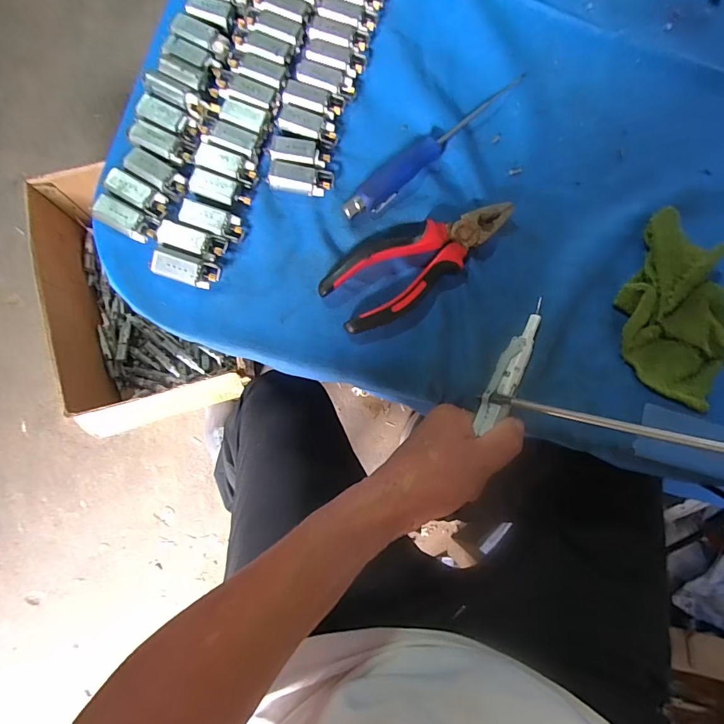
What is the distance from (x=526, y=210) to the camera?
34.6 cm

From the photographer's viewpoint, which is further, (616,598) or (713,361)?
(616,598)

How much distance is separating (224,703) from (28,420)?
0.893m

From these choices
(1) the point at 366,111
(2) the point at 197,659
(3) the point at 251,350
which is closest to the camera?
(2) the point at 197,659

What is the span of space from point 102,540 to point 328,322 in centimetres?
84.2

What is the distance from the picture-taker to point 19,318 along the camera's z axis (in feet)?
2.882

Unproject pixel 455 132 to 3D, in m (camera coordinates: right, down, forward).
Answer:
(0.075, -0.185, 0.345)

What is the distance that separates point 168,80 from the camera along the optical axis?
1.035 feet

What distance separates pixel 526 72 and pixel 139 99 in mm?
309

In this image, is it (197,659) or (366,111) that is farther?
(366,111)

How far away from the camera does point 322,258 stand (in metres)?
0.328

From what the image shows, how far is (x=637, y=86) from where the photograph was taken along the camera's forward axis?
36.9 cm

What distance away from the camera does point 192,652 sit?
0.739ft

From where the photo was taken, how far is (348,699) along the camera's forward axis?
316 mm

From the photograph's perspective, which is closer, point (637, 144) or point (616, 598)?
point (637, 144)

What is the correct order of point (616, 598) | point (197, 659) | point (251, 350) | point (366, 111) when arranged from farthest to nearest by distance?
point (616, 598), point (366, 111), point (251, 350), point (197, 659)

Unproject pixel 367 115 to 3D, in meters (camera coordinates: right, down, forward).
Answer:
(0.005, -0.198, 0.344)

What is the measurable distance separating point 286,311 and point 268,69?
0.188m

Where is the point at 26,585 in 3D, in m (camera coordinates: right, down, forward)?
(-0.667, 0.444, 0.850)

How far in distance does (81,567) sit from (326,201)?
0.937 meters

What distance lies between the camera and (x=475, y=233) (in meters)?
0.325

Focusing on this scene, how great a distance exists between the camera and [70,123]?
992 mm

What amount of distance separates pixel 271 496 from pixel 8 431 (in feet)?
2.498
